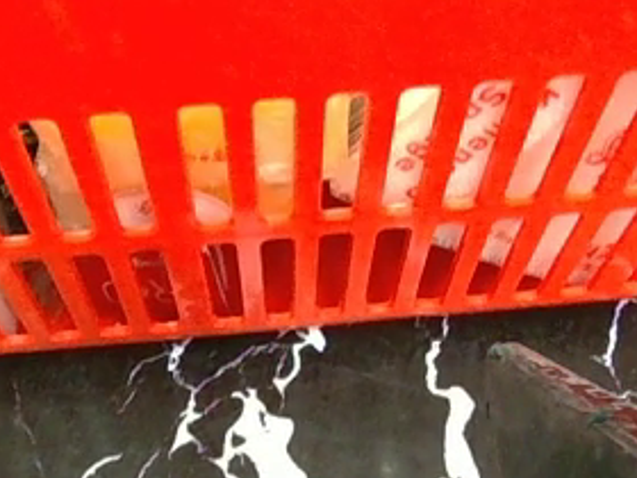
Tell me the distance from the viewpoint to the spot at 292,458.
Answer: It's 24.8 centimetres away.
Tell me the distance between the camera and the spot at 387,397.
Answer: It's roughly 26.2 centimetres from the lens.
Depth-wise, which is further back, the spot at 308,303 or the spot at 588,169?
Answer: The spot at 308,303 is further.
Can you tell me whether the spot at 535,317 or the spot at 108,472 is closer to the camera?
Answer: Going with the spot at 108,472.
